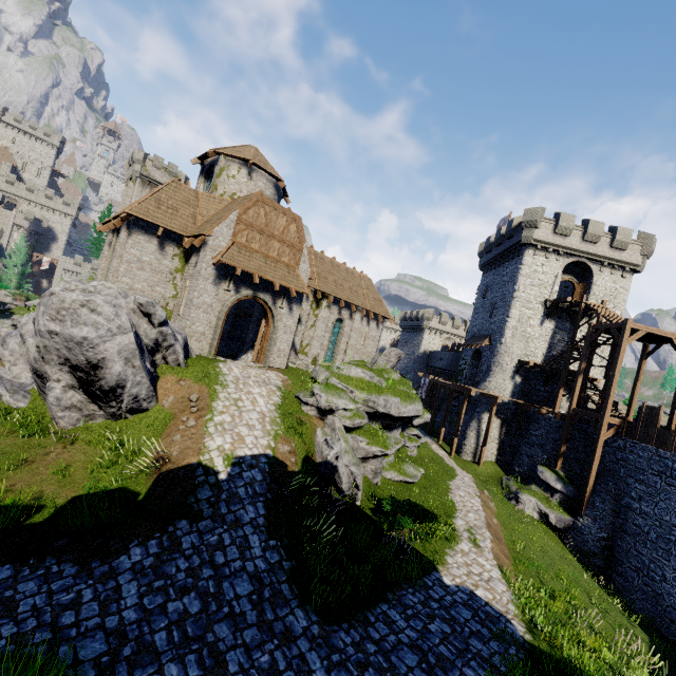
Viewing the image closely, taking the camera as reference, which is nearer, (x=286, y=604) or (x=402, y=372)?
(x=286, y=604)

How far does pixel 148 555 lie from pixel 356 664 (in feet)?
16.5

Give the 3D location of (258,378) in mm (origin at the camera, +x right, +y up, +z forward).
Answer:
(-3970, -2025, 16828)

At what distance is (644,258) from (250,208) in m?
33.8

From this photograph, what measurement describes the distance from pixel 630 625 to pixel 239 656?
1750 cm

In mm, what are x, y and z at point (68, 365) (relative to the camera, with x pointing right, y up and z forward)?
(-9612, -997, 12039)

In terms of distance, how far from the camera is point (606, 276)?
99.7ft

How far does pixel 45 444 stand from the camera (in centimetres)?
1169

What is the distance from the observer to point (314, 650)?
22.7 feet

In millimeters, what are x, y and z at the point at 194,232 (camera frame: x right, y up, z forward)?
(-7668, 5631, 18109)

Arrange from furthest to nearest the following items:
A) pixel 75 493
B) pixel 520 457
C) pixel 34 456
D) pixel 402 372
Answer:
pixel 402 372 → pixel 520 457 → pixel 34 456 → pixel 75 493

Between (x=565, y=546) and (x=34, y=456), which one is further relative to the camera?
(x=565, y=546)

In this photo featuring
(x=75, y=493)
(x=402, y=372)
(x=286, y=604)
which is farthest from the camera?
(x=402, y=372)

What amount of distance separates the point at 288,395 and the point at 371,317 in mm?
14613

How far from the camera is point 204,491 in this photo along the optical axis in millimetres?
9602

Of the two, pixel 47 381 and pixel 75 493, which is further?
pixel 47 381

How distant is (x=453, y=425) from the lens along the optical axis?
34.5m

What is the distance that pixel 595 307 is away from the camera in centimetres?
2655

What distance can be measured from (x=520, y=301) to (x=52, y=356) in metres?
32.6

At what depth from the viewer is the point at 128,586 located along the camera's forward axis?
685cm

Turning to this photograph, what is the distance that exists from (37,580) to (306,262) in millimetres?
17486

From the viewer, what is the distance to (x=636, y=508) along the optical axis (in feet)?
59.2

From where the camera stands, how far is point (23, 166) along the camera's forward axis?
77125 mm
